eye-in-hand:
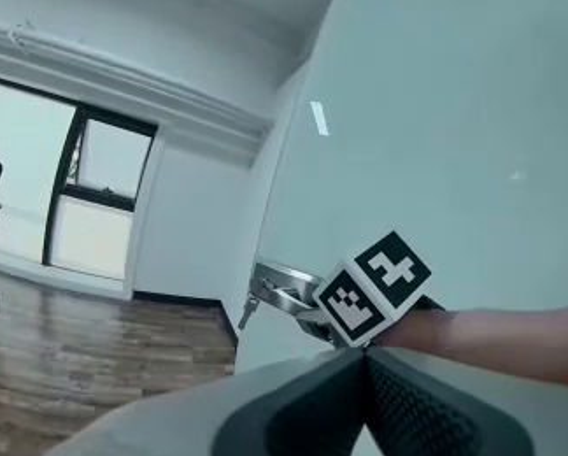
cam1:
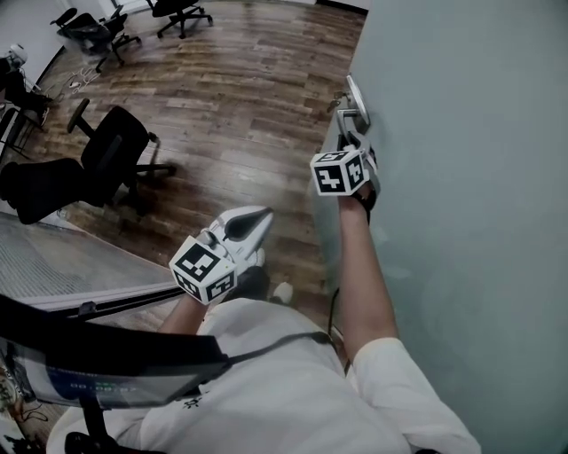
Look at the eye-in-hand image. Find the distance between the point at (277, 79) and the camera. The point at (277, 79) sits 238 cm from the camera.
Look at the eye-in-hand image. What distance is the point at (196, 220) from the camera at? The point at (196, 220) sits 244 cm from the camera.
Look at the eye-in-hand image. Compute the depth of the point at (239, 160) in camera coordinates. Along the camera's viewing axis, the point at (239, 160) is 249 cm out.
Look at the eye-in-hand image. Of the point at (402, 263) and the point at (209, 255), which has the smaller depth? Comparing how far the point at (402, 263) and the point at (209, 255) are from the camera, the nearer is the point at (402, 263).
